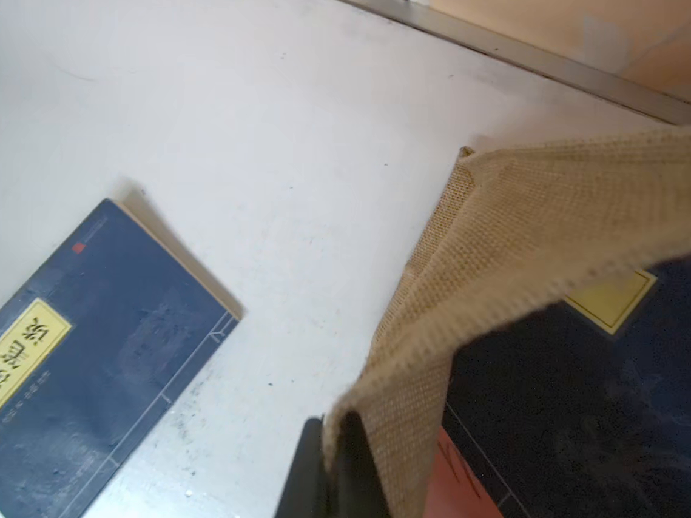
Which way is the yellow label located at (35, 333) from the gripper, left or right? left
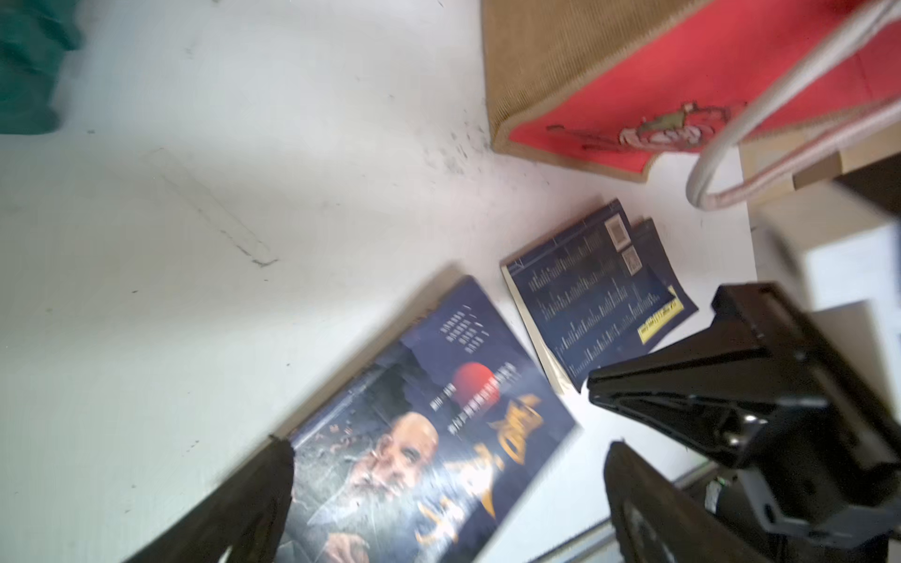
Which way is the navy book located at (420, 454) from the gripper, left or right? left
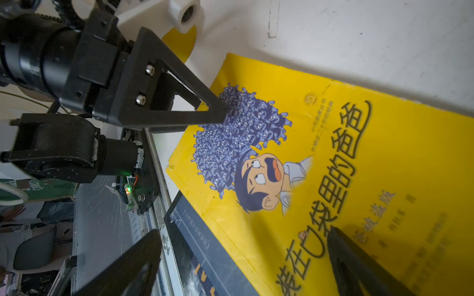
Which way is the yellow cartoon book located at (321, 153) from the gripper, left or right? right
